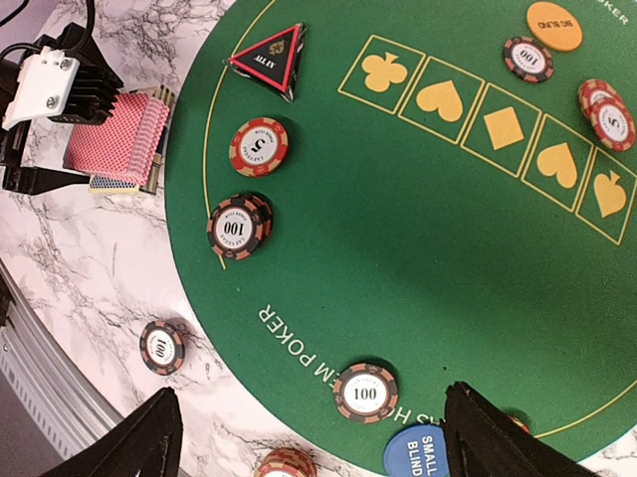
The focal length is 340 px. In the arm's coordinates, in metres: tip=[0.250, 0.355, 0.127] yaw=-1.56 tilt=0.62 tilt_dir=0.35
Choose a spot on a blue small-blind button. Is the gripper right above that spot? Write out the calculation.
Blue small-blind button: at (423, 452)
Spot straight below the gripper: (356, 341)
Offset right in the image ≈ 0.044 m
Offset up in the image ≈ -0.075 m
Image right, in the arm's axes = (cos(yaw), sin(yaw)) = (cos(-1.56), sin(-1.56)) = (0.011, -1.000)
Image up, in the arm's axes = (-sin(yaw), cos(yaw)) = (1.000, 0.011)
Move = offset right × image right + offset up × image up = 0.044 × (0.011, -1.000) + (-0.075) × (1.000, 0.011) = (-0.075, -0.045) m
New position = tip + move = (0.250, 0.355) + (-0.075, -0.045) = (0.175, 0.310) m
Length of the move = √((-0.075)² + (-0.045)²) = 0.087 m
Lined up (within 0.02 m)? 0.087 ≥ 0.02, so no
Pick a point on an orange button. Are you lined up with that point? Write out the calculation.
Orange button: at (553, 26)
Spot straight below the gripper: (356, 341)
Offset right in the image ≈ 0.171 m
Offset up in the image ≈ 0.223 m
Image right, in the arm's axes = (cos(yaw), sin(yaw)) = (cos(-1.56), sin(-1.56)) = (0.011, -1.000)
Image up, in the arm's axes = (-sin(yaw), cos(yaw)) = (1.000, 0.011)
Move = offset right × image right + offset up × image up = 0.171 × (0.011, -1.000) + 0.223 × (1.000, 0.011) = (0.225, -0.169) m
New position = tip + move = (0.250, 0.355) + (0.225, -0.169) = (0.475, 0.186) m
Length of the move = √(0.225² + (-0.169)²) = 0.281 m
Lined up (within 0.02 m)? 0.281 ≥ 0.02, so no
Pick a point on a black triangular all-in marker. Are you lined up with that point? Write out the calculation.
Black triangular all-in marker: at (271, 58)
Spot straight below the gripper: (356, 341)
Offset right in the image ≈ -0.053 m
Offset up in the image ≈ 0.197 m
Image right, in the arm's axes = (cos(yaw), sin(yaw)) = (cos(-1.56), sin(-1.56)) = (0.011, -1.000)
Image up, in the arm's axes = (-sin(yaw), cos(yaw)) = (1.000, 0.011)
Move = offset right × image right + offset up × image up = -0.053 × (0.011, -1.000) + 0.197 × (1.000, 0.011) = (0.196, 0.055) m
New position = tip + move = (0.250, 0.355) + (0.196, 0.055) = (0.446, 0.410) m
Length of the move = √(0.196² + 0.055²) = 0.204 m
Lined up (within 0.02 m)? 0.204 ≥ 0.02, so no
